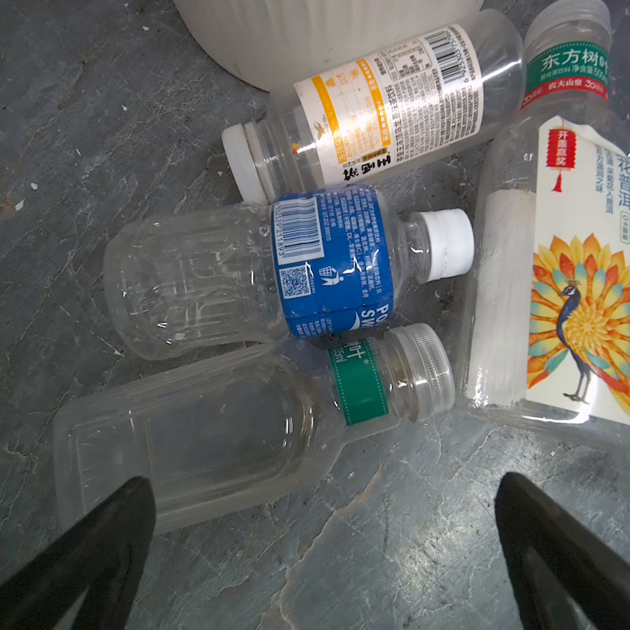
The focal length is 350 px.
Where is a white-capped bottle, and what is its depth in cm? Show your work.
Location: (422, 99)
Edges: (232, 172), (521, 61)
Size in the image = sqrt((521 - 232)**2 + (172 - 61)**2) = 310 px
True size ~ 14.5 cm
Distance = focal length * true size / size in the image = 350 * 14.5 / 310 = 16.4 cm
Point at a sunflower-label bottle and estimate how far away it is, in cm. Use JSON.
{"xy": [545, 373], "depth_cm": 12.7}
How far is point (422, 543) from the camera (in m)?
0.18
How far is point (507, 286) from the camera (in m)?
0.14
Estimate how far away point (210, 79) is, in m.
0.23
